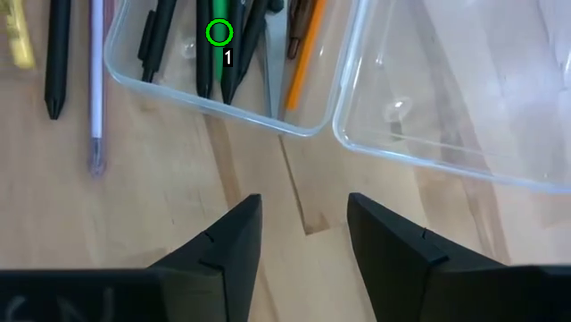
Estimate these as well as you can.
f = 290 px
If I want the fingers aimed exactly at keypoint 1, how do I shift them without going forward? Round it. Left 5 centimeters / up 7 centimeters.
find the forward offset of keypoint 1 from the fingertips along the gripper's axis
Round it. 10 centimeters.
